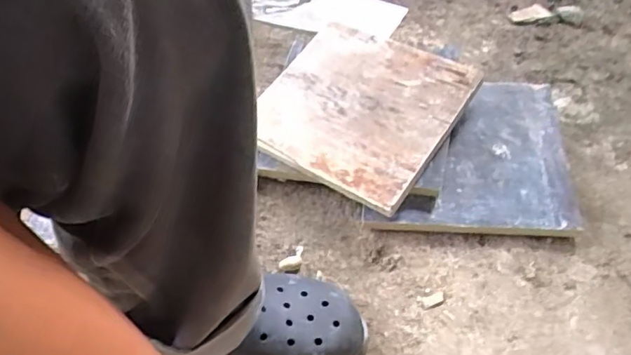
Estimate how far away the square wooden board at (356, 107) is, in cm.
74.1
